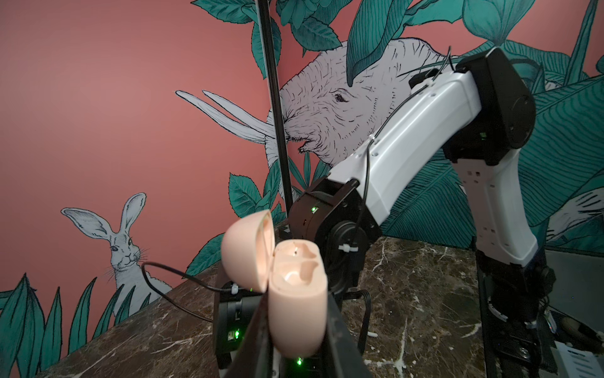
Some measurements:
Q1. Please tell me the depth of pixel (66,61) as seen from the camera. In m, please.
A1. Roughly 0.484 meters.

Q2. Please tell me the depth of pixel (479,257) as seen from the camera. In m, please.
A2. Roughly 0.387 meters.

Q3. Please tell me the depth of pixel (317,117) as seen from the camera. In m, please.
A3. Roughly 0.903 meters.

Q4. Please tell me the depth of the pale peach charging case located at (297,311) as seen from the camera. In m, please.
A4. Roughly 0.065 meters.

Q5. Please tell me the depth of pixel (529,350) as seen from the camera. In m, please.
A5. Roughly 0.336 meters.

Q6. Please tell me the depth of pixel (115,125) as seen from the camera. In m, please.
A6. Roughly 0.555 meters.

